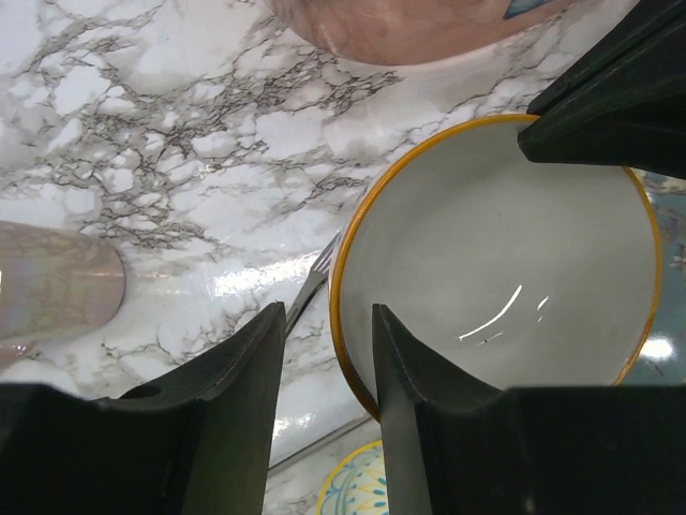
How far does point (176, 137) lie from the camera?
363 millimetres

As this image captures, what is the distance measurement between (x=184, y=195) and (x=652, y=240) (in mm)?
329

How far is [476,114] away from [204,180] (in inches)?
9.01

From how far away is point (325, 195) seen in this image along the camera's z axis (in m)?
0.340

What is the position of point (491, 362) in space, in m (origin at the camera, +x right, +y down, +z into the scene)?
(0.057, 0.039, 0.163)

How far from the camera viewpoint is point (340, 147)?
1.116 feet

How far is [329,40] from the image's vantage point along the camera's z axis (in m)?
0.333

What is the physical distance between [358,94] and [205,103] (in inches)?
5.25

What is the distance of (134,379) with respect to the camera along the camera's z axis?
35.7cm

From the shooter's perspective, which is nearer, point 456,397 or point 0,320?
point 456,397

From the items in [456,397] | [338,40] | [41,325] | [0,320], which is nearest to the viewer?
[456,397]

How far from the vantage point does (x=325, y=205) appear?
340mm

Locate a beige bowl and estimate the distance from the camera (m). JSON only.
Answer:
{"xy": [504, 258], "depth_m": 0.160}

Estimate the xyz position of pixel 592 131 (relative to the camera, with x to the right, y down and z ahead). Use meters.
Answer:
(0.063, -0.034, 0.106)

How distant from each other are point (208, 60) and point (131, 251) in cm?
17.9

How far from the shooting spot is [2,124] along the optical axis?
391 mm

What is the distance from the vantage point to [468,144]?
0.128 metres

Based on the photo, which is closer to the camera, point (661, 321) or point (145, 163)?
point (661, 321)
